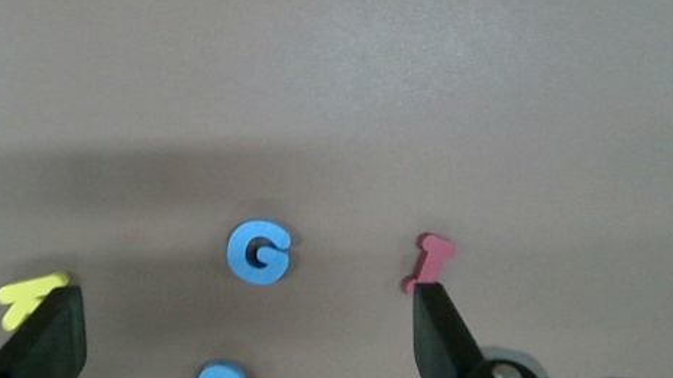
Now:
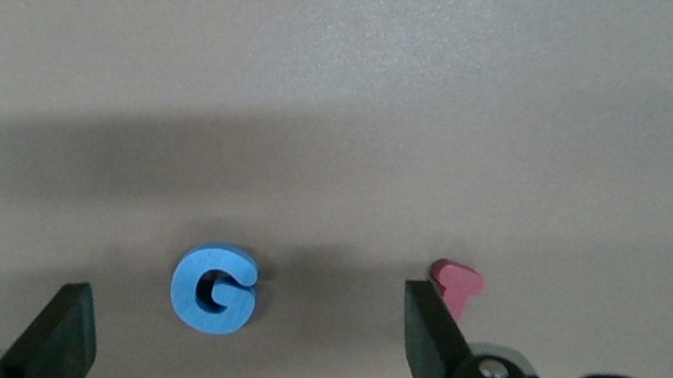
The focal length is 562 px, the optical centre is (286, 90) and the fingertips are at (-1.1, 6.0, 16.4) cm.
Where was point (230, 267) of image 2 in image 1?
[271, 235]
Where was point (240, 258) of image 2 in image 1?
[279, 228]
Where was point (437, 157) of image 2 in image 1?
[423, 157]
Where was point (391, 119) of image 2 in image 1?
[389, 129]
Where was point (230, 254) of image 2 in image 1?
[271, 225]
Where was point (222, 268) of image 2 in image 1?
[265, 235]
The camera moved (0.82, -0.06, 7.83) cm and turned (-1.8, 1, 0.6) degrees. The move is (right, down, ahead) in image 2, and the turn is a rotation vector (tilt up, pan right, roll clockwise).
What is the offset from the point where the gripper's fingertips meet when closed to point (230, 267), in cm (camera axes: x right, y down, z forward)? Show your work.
Same point in image 1: (271, 235)
Lens distortion: small
Corrected for the turn = (271, 235) rotated by (1.8, -1, -0.6) degrees = (263, 217)
Parallax in y = 217 - 267 = -50 px
Pixels from centre = 217 - 90 = 127 px
Depth = (focal length * move down - pixels from centre * move ahead) / parallax = (562 * (-0.06) - 127 * 7.83) / (-50) = (-33.72 - 994.41) / (-50) = -1028.13 / (-50) = 20.6 cm
Right of the camera = (x - centre x) * depth / focal length = (230 - 286) * 20.6 / 562 = -2.1 cm
Down from the camera = (y - centre y) * depth / focal length = (267 - 90) * 20.6 / 562 = 6.5 cm
Offset = (right, down, depth) - fingertips = (-2.1, 6.5, 20.6) - (-1.1, 6.0, 16.4) = (-1.0, 0.5, 4.2) cm
Is that point where the fingertips would close? no
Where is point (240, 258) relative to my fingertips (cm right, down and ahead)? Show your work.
Same point in image 1: (279, 228)
Lens distortion: small
Corrected for the turn = (279, 228) rotated by (1.8, -1, -0.6) degrees = (271, 210)
Parallax in y = 210 - 258 = -48 px
Pixels from centre = 210 - 90 = 120 px
Depth = (focal length * move down - pixels from centre * move ahead) / parallax = (562 * (-0.06) - 120 * 7.83) / (-48) = (-33.72 - 939.6) / (-48) = -973.32 / (-48) = 20.3 cm
Right of the camera = (x - centre x) * depth / focal length = (240 - 286) * 20.3 / 562 = -1.7 cm
Down from the camera = (y - centre y) * depth / focal length = (258 - 90) * 20.3 / 562 = 6.1 cm
Offset = (right, down, depth) - fingertips = (-1.7, 6.1, 20.3) - (-1.1, 6.0, 16.4) = (-0.6, 0.1, 3.9) cm
Is that point where the fingertips would close? no
